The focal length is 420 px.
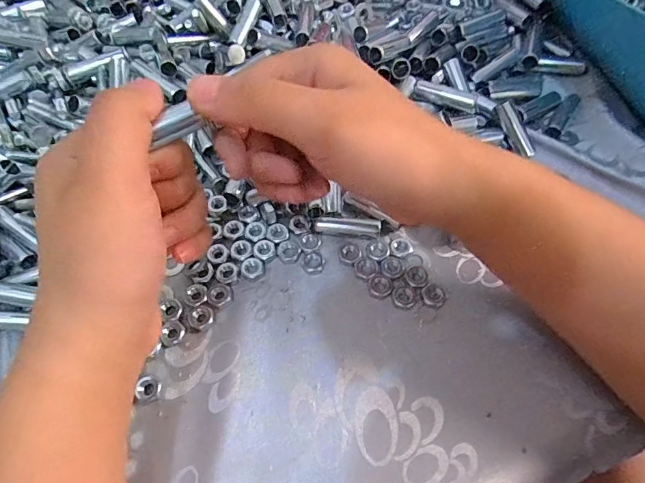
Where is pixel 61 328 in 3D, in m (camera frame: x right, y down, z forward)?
(-0.088, 0.029, 0.138)

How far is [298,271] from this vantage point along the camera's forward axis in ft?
0.813

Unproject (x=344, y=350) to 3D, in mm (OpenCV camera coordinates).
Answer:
(12, 60, 225)

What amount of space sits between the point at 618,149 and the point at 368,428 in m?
0.237

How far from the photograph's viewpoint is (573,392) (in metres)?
0.212

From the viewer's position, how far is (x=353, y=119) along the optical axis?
153mm

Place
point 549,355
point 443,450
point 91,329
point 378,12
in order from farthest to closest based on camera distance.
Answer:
1. point 378,12
2. point 549,355
3. point 443,450
4. point 91,329

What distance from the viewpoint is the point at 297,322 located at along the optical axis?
233mm

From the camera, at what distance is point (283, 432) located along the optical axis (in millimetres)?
205

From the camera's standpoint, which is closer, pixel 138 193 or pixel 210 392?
pixel 138 193

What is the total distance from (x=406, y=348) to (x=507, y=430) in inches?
2.43

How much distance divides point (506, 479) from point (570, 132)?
228mm

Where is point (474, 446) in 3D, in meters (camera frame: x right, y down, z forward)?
(0.074, 0.100, 0.200)

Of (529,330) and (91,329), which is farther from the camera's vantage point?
(529,330)

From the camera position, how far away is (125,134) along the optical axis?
14.4 centimetres

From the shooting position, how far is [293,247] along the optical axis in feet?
0.831

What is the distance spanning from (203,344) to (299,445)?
0.244 feet

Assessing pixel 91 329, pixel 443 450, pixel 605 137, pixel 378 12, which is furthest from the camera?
pixel 378 12

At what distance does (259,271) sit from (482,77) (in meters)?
0.216

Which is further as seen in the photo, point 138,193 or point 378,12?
point 378,12

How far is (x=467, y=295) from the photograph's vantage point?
240 mm

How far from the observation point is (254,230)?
259mm

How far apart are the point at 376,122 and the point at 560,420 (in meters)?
0.172
